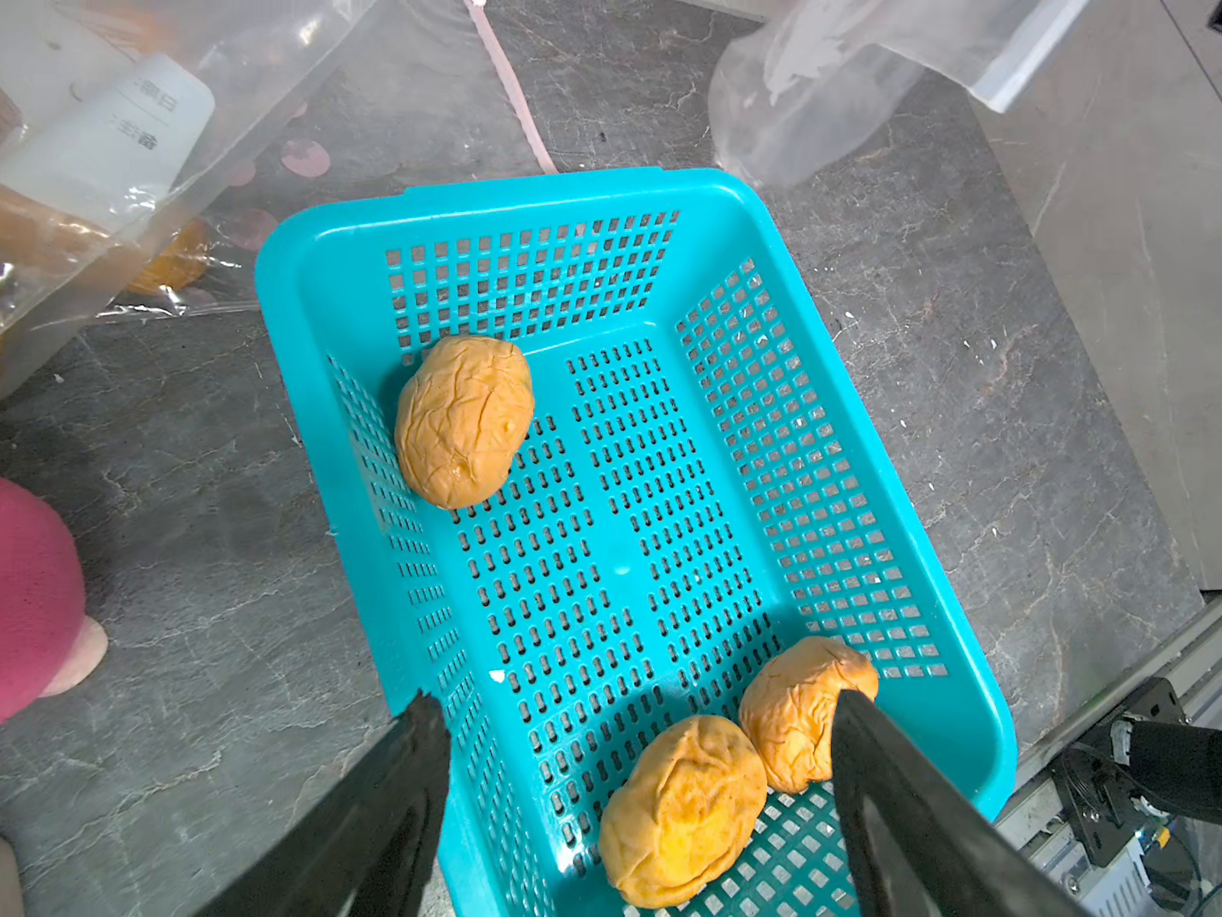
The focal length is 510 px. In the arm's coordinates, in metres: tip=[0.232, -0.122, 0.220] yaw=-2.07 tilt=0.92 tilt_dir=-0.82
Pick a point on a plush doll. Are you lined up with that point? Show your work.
Plush doll: at (50, 641)
Spot straight below the gripper: (495, 686)
Offset right in the image ~ -0.168 m
Offset up in the image ~ 0.018 m
Image right, in the arm's axes = (cos(yaw), sin(yaw)) = (cos(-2.07), sin(-2.07)) = (-0.479, -0.878)
Image up, in the arm's axes = (-sin(yaw), cos(yaw)) = (0.878, -0.479)
Move = offset right * image right + offset up * image up = -0.168 * (-0.479, -0.878) + 0.018 * (0.878, -0.479) = (0.096, 0.139) m
Goal = tip + move = (0.232, -0.122) + (0.096, 0.139) = (0.328, 0.017) m
Length of the move = sqrt(0.096**2 + 0.139**2) = 0.169 m
Lined up (within 0.02 m)? 0.169 >= 0.02, so no
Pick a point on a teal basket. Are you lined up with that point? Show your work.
Teal basket: at (696, 526)
Spot straight below the gripper: (495, 686)
Offset right in the image ~ 0.123 m
Offset up in the image ~ 0.090 m
Image right, in the arm's axes = (cos(yaw), sin(yaw)) = (cos(-2.07), sin(-2.07)) = (-0.479, -0.878)
Image up, in the arm's axes = (-sin(yaw), cos(yaw)) = (0.878, -0.479)
Move = offset right * image right + offset up * image up = 0.123 * (-0.479, -0.878) + 0.090 * (0.878, -0.479) = (0.020, -0.151) m
Goal = tip + move = (0.232, -0.122) + (0.020, -0.151) = (0.252, -0.273) m
Length of the move = sqrt(0.020**2 + (-0.151)**2) = 0.152 m
Lined up (within 0.02 m)? 0.152 >= 0.02, so no
